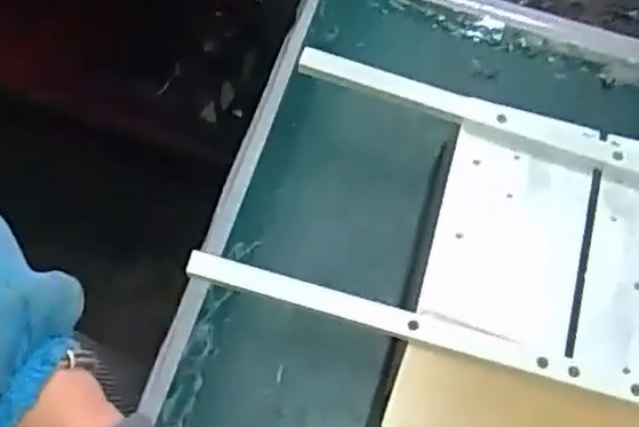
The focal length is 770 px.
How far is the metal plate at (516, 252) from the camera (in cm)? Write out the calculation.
Opposite edges: (529, 149), (487, 332)
Actual span ≈ 10.1 cm
Apparent span = √((529 - 487)² + (332 - 149)²) = 188 px
Distance = focal length · actual span / apparent span = 770 · 10.1 / 188 = 41.4 cm
